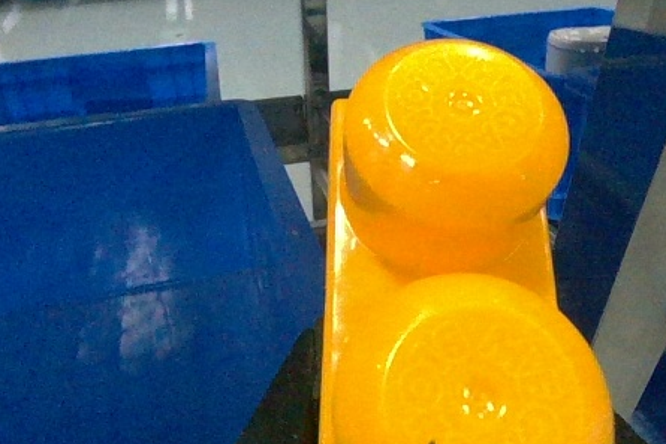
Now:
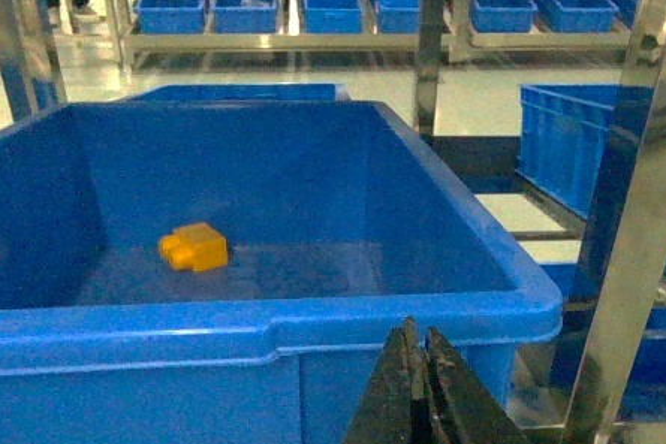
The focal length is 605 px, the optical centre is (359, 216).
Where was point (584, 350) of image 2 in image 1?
out of view
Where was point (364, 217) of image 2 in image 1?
[248, 243]
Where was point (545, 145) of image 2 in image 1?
hidden
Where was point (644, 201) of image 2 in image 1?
[614, 342]
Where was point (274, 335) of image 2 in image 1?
out of view
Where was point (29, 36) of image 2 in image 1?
out of view
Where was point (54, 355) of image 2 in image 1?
out of view
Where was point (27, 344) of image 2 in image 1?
out of view
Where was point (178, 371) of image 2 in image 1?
out of view
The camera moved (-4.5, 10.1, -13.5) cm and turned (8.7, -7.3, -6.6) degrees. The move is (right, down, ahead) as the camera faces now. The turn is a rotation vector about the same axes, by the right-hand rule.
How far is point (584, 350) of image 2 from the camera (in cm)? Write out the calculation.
Same point in image 1: out of view, so can't triangulate
Depth ≈ 38.9 cm
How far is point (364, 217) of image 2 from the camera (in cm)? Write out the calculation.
Same point in image 1: (248, 243)
Lens distortion: small
Without the rotation = (248, 243) rotated by (-8.7, 7.3, 6.6) degrees = (317, 327)
Parallax in y = 327 − 217 = 110 px
Pixels from centre = 327 − 216 = 111 px
Depth = (focal length × move down − pixels from centre × move ahead) ÷ parallax = (605 × 10.1 − 111 × (-13.5)) ÷ 110 = (6110.5 − (-1498.5)) ÷ 110 = 7609 ÷ 110 = 69.2 cm
